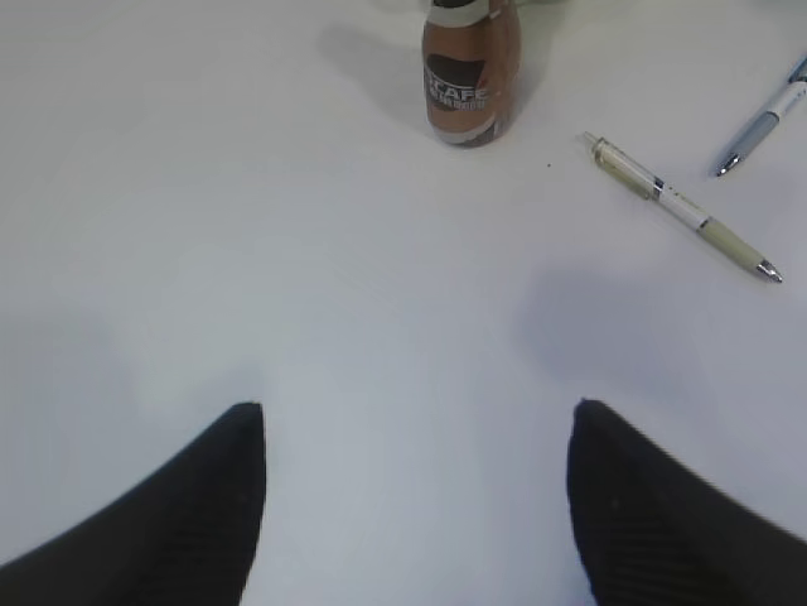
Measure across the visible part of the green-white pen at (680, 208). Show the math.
Real span: about 14.6 cm
Edges: (585, 141), (782, 280)
Span in pixels = sqrt((782 - 585)^2 + (280 - 141)^2) = 241 px
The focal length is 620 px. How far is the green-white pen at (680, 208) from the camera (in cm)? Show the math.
Distance from the camera = focal length * real span / span in pixels = 620 * 14.6 / 241 = 37.6 cm
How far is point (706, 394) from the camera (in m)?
0.358
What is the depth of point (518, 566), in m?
0.338
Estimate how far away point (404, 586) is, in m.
0.340
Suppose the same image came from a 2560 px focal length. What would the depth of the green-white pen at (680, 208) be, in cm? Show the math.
Distance from the camera = focal length * real span / span in pixels = 2560 * 14.6 / 241 = 155.1 cm
